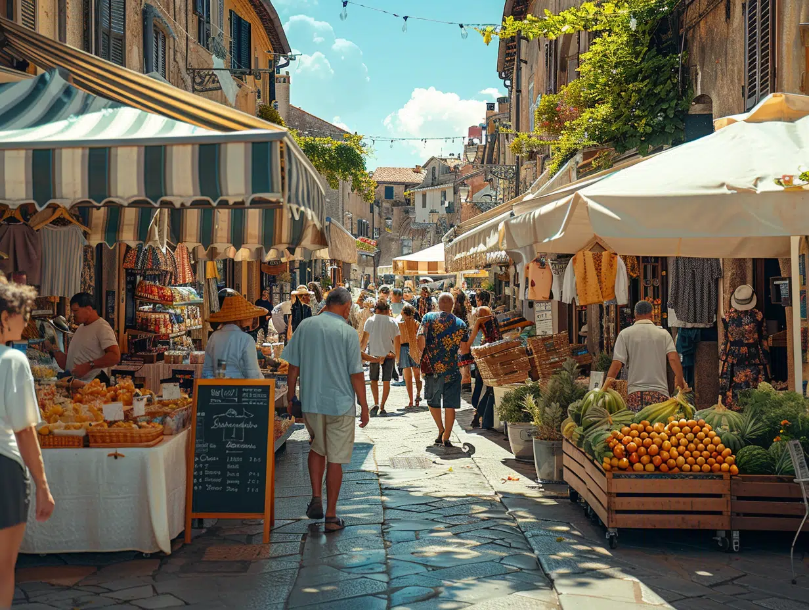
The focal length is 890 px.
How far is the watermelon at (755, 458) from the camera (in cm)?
603.1
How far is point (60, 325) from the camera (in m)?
9.66
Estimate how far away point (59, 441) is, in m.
5.78
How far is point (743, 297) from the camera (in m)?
9.41
